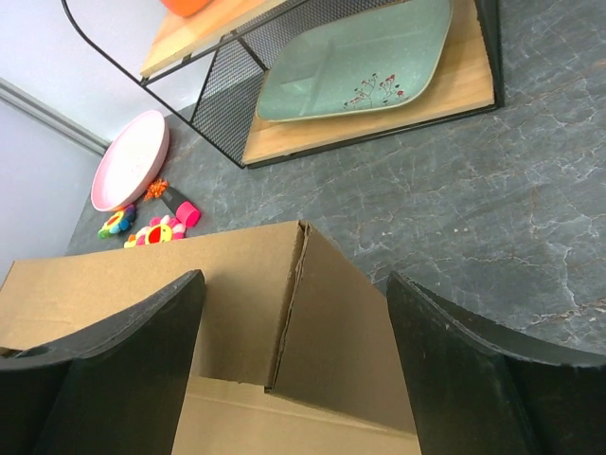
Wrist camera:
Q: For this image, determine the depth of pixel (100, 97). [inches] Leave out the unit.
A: 27.7
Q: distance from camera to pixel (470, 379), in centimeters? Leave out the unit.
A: 7.9
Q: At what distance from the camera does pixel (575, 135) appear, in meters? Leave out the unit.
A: 0.267
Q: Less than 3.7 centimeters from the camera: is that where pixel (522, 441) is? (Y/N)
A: N
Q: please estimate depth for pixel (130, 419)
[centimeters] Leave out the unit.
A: 8.3
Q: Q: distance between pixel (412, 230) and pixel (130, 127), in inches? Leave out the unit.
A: 23.2
